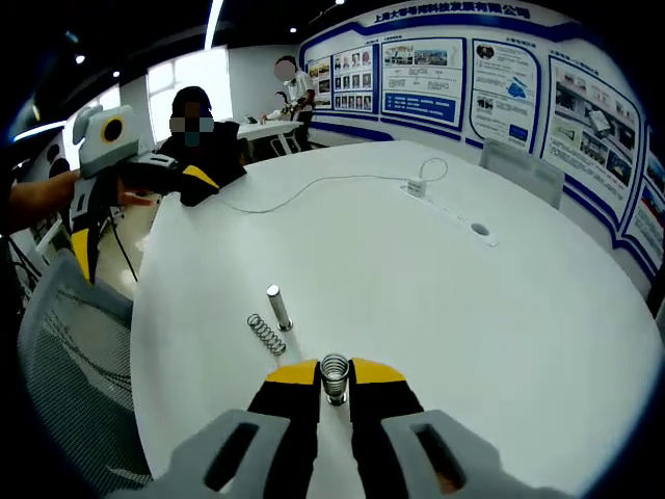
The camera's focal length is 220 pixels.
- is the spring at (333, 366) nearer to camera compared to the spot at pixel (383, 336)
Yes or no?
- yes
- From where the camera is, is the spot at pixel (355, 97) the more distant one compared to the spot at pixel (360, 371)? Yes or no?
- yes
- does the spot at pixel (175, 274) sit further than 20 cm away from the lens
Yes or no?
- yes
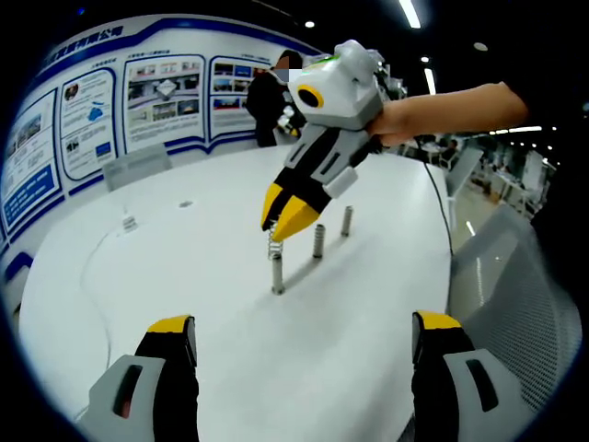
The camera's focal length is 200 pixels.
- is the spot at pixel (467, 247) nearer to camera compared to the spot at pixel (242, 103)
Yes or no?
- yes
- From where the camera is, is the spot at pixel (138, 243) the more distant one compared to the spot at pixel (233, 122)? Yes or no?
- no
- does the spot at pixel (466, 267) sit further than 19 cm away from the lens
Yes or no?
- yes
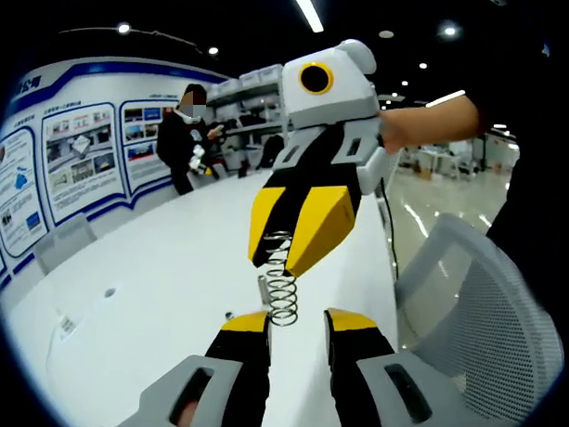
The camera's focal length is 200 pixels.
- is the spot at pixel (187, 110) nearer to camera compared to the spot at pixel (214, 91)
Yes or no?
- yes
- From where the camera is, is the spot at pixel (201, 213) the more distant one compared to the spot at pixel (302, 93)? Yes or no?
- yes
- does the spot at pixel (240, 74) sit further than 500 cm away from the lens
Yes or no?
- no
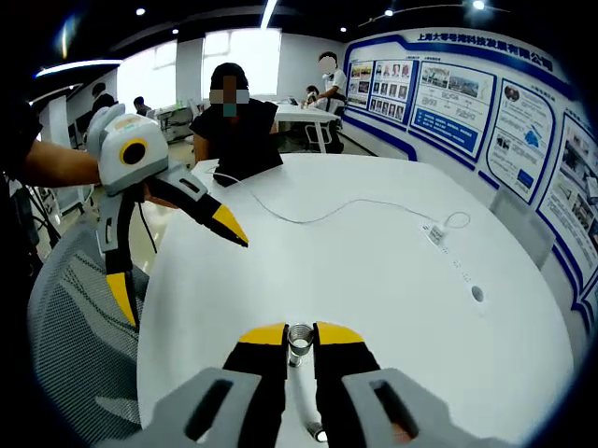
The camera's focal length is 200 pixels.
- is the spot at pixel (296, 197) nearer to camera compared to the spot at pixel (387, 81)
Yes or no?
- yes
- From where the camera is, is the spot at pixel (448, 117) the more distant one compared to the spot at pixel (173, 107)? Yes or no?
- no
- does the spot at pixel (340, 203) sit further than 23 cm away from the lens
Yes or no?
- yes
